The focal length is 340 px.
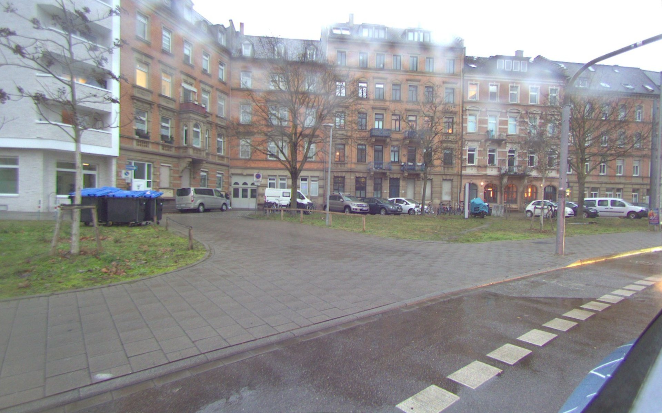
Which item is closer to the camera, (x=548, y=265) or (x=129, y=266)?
(x=129, y=266)

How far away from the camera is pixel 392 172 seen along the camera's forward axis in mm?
38922

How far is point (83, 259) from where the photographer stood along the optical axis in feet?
22.4

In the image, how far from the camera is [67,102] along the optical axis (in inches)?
237

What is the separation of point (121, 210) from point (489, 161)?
1512 inches

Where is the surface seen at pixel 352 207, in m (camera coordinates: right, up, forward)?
(1.85, -0.34, 24.72)

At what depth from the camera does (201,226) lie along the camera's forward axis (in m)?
15.0

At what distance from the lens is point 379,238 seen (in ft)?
37.7

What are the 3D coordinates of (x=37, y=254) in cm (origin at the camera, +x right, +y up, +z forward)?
(-599, -103, 708)

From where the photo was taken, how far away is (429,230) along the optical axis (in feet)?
49.4

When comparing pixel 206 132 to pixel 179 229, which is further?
pixel 206 132

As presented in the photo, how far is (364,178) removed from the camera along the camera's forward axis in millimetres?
43640

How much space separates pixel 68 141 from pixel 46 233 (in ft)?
46.9

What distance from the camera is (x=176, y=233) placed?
1224cm

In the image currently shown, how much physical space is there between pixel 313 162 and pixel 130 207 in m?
25.3

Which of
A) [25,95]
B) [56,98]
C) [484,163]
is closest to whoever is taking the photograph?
[25,95]

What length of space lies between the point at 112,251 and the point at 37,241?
348cm

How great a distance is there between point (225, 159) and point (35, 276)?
3162cm

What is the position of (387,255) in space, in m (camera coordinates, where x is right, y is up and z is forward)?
(1.50, -1.26, 8.45)

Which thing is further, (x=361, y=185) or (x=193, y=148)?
(x=361, y=185)

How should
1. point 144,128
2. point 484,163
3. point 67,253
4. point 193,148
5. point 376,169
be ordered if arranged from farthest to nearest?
1. point 484,163
2. point 376,169
3. point 193,148
4. point 144,128
5. point 67,253

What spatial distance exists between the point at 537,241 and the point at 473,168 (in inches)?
1172

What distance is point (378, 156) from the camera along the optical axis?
127 ft
